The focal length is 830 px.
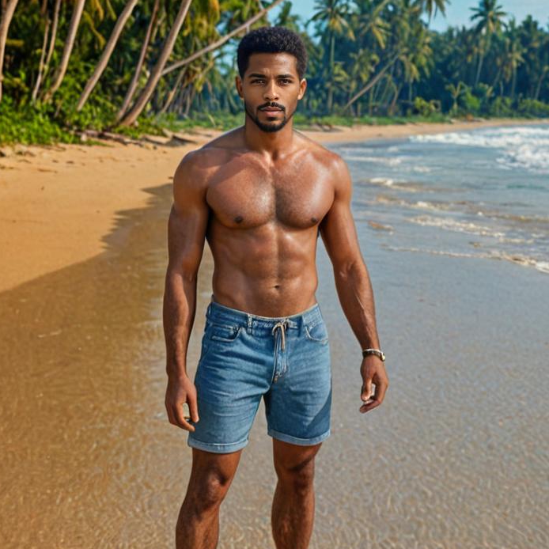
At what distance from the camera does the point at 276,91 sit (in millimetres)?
2241

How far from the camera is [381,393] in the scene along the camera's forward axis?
242 centimetres

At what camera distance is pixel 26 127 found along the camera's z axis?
19206mm

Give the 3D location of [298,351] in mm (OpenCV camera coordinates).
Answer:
(68, 218, 2323)

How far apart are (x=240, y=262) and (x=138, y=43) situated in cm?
3232

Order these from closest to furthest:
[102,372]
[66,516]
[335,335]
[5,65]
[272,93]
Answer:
[272,93], [66,516], [102,372], [335,335], [5,65]

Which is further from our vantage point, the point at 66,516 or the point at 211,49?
the point at 211,49

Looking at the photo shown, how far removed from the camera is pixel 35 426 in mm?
3824

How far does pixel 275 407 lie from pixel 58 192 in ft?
35.0

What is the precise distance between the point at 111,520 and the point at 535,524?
1.55 metres

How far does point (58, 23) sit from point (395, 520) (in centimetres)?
2465

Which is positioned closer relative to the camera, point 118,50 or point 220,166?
point 220,166

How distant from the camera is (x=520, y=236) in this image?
10.4 meters

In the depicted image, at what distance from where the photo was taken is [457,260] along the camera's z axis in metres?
8.21

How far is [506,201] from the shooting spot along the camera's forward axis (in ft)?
48.7

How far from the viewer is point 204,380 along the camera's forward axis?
2.28 meters

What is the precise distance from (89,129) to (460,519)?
22.5 metres

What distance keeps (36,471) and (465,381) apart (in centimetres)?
234

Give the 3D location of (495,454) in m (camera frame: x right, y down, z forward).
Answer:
(0.97, 0.79, 3.56)

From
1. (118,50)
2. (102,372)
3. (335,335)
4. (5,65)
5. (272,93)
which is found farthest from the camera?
(118,50)

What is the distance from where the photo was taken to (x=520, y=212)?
13088 mm

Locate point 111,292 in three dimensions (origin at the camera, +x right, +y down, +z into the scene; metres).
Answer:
(-1.27, 0.14, 6.48)
